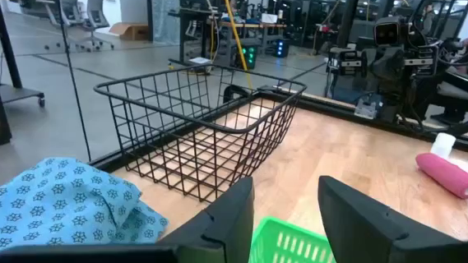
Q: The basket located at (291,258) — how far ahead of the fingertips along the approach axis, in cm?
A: 10.9
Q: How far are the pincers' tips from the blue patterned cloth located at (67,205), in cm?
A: 21.9
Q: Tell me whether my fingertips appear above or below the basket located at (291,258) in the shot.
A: above
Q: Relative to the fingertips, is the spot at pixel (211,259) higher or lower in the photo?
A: lower
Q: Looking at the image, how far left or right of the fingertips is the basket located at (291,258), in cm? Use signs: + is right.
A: 1.8
